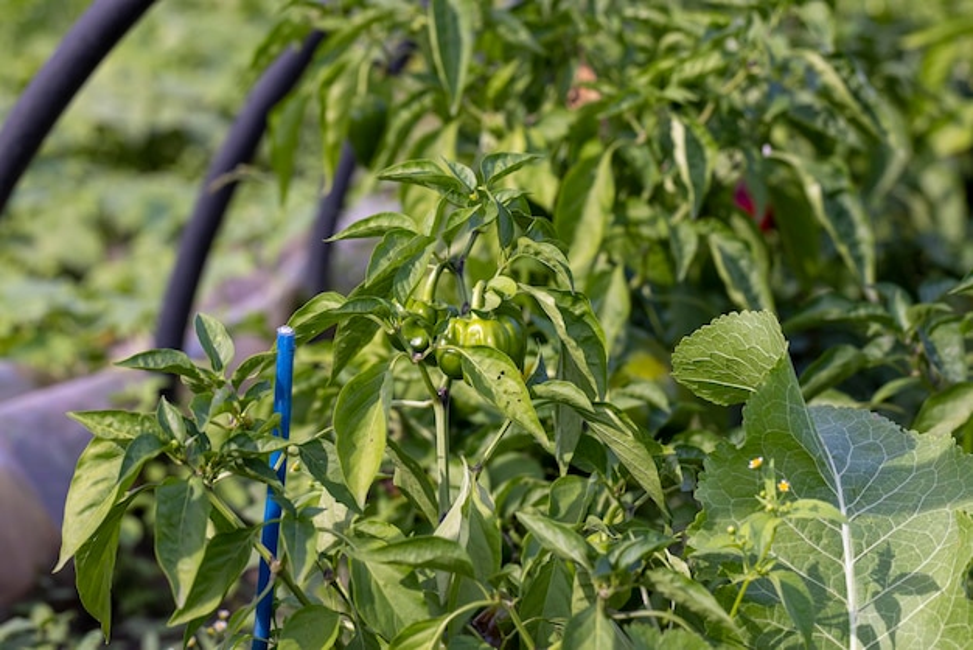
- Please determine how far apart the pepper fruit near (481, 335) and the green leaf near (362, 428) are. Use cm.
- roughly 9.2 centimeters
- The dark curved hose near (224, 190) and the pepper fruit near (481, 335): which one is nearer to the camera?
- the pepper fruit
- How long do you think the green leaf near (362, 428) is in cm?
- roughly 8.4 centimeters
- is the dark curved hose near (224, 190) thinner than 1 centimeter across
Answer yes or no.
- no
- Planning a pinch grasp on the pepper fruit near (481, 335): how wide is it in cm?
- roughly 5.5 centimeters
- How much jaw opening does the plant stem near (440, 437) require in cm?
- roughly 0.8 centimeters
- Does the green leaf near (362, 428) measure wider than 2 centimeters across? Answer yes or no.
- yes
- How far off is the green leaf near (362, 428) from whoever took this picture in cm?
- roughly 107.9 centimeters
